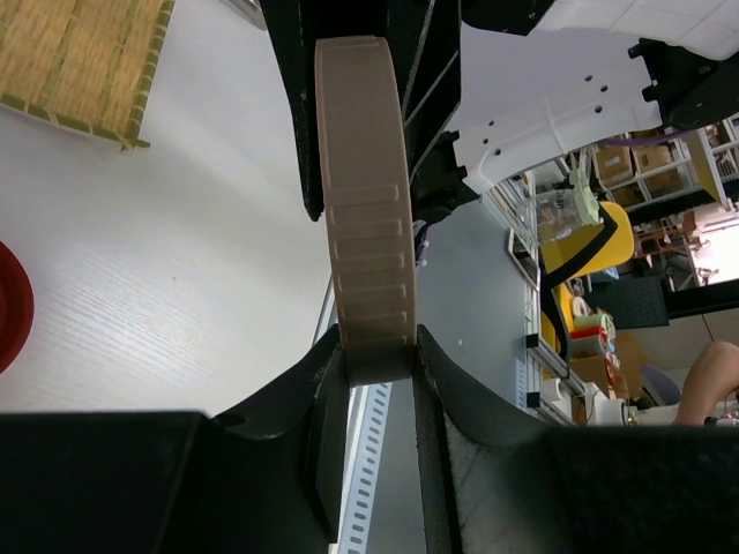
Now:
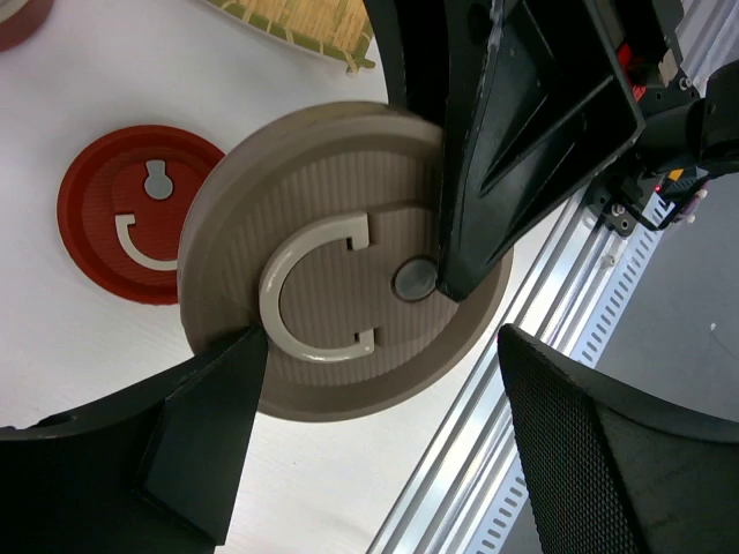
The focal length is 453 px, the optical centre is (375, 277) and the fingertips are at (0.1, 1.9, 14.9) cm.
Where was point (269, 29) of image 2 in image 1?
[27, 109]
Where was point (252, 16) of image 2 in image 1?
[4, 96]
